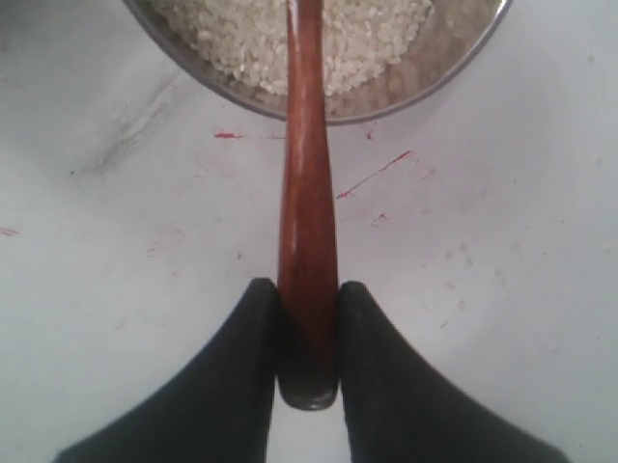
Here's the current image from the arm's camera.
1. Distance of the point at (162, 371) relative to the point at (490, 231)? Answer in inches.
7.7 in
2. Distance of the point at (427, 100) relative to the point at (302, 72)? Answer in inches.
5.8 in
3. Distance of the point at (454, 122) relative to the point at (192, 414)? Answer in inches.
8.7 in
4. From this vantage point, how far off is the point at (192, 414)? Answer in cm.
6.9 cm
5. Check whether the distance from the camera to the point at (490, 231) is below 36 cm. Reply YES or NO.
YES
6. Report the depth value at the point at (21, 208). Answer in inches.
7.9 in
